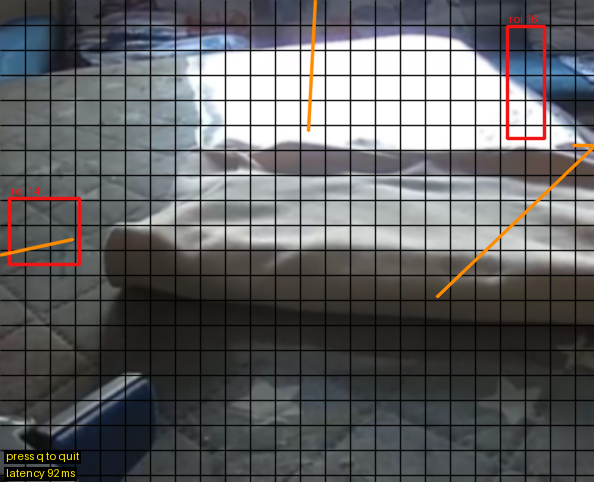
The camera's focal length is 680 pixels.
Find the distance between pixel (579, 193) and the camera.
Roughly 33.7 cm
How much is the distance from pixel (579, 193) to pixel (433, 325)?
Roughly 12.5 cm
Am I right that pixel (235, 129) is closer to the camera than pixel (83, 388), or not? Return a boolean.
False
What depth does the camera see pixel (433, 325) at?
Roughly 27.7 cm
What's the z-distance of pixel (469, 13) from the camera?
Roughly 214.4 cm
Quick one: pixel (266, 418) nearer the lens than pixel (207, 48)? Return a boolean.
True
